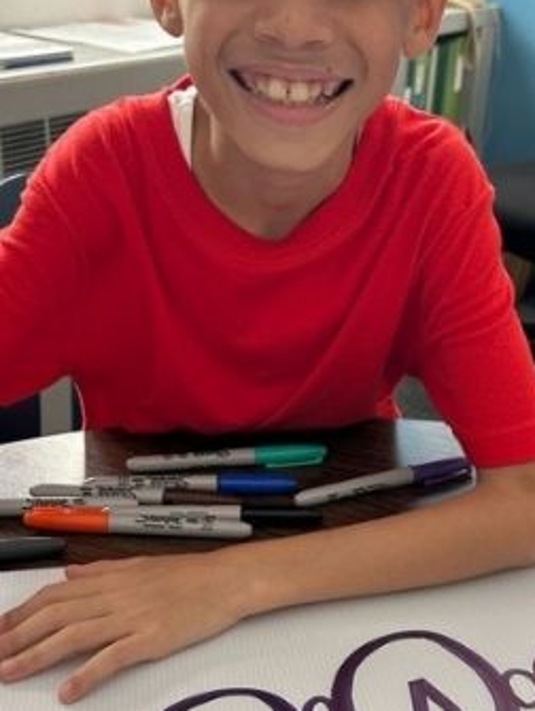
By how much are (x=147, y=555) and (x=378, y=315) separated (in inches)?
12.0

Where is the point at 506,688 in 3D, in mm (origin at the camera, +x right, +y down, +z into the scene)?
(117, 164, 506)

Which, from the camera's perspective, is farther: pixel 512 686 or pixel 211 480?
pixel 211 480

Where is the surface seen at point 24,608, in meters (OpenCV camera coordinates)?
(-0.13, 0.13, 0.55)

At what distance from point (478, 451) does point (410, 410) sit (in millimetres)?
1657

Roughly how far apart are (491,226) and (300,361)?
7.4 inches

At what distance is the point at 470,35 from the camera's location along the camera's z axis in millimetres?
2791

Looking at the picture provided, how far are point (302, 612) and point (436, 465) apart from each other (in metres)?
0.18

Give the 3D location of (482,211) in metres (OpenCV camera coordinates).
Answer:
(0.17, -0.11, 0.82)

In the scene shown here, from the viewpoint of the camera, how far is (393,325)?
85 centimetres

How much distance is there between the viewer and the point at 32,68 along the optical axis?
5.13ft

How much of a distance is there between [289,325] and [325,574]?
0.97ft

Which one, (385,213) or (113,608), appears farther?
(385,213)

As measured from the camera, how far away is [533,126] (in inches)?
121

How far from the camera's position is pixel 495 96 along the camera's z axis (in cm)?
309

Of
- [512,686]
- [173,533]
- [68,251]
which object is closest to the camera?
[512,686]

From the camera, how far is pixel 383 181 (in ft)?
2.72

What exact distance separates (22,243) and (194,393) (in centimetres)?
19

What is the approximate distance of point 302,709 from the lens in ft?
1.62

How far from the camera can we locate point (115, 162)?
81 centimetres

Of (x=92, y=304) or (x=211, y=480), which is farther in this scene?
(x=92, y=304)

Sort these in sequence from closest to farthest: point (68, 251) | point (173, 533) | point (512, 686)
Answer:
point (512, 686) → point (173, 533) → point (68, 251)

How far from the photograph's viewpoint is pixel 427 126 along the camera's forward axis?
2.86 feet
